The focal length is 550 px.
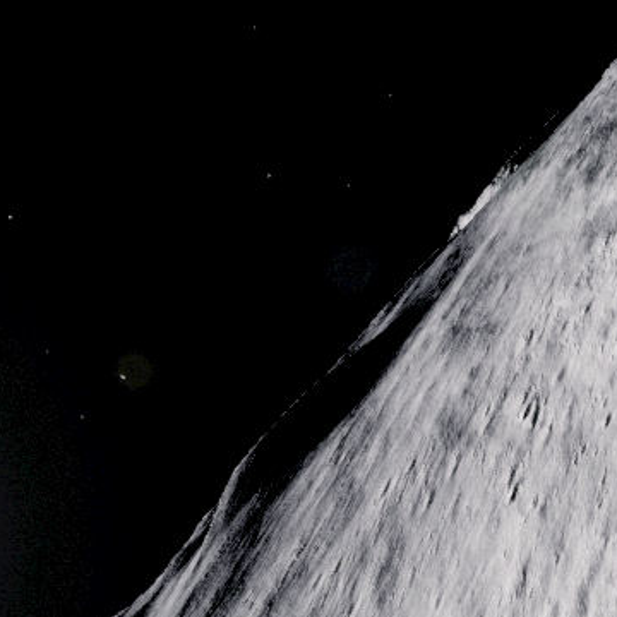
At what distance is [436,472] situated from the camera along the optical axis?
2777 centimetres

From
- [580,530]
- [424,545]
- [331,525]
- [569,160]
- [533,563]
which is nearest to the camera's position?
[580,530]

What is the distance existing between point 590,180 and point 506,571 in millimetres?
28037

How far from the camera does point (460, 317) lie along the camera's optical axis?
47.9 m

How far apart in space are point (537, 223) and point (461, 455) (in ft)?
81.8

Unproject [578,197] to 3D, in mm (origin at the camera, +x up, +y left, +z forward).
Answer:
(6622, -16104, 36688)

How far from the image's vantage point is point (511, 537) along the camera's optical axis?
56.0 feet

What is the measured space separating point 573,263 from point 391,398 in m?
26.8

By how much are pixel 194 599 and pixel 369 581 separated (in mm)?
52894

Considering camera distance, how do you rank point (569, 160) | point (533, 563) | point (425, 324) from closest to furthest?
point (533, 563) → point (569, 160) → point (425, 324)

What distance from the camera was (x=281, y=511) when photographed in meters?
64.4

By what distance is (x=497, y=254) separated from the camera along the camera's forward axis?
52656 millimetres

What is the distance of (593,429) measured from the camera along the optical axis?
52.8 ft

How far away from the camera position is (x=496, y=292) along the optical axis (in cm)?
4130

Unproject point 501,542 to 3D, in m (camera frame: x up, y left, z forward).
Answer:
(-7.18, -5.72, 17.50)

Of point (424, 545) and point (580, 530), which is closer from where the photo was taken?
point (580, 530)

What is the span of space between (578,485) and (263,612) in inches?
1362

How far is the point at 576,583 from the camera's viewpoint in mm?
12794

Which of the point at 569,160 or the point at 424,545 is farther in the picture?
the point at 569,160

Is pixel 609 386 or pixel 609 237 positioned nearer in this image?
pixel 609 386

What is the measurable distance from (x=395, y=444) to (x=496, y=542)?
21.5 m

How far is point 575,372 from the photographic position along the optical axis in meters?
19.6

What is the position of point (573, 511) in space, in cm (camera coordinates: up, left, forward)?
(-511, -644, 1461)
